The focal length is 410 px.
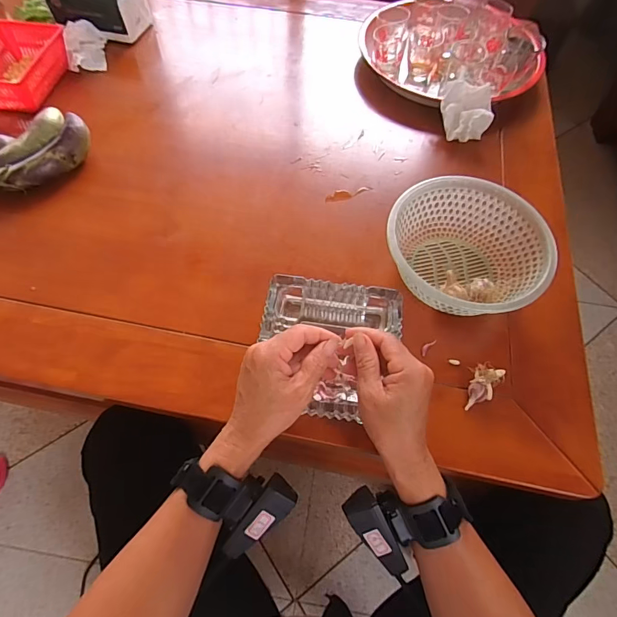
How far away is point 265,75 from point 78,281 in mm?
462

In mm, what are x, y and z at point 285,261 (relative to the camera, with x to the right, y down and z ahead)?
(-29, -59, 509)

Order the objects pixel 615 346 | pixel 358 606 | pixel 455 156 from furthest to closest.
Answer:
pixel 615 346 → pixel 358 606 → pixel 455 156

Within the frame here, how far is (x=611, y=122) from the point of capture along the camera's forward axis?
1.387m

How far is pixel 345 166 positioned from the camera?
0.589 meters

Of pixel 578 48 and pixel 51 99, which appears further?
pixel 578 48

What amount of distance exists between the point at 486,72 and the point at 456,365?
51.2 cm

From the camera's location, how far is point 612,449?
3.218 ft

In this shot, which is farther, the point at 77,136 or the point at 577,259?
the point at 577,259

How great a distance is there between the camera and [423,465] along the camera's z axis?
333 mm

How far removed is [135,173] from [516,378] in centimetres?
56.0

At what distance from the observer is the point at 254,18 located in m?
0.785

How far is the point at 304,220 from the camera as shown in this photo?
0.542m

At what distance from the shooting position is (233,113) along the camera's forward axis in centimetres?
64.6

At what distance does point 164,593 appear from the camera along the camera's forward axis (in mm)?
304

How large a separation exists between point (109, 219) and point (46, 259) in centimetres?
8.9

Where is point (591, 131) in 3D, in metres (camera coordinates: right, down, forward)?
(1.037, -0.647, 1.493)

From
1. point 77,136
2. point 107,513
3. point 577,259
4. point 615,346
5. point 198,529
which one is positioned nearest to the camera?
point 198,529

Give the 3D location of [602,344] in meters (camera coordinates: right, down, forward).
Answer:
(0.794, 0.098, 1.101)

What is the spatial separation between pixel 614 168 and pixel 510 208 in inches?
49.30

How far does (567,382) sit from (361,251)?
27.5 cm

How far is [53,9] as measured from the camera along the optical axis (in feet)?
2.264

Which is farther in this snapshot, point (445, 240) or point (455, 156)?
point (455, 156)
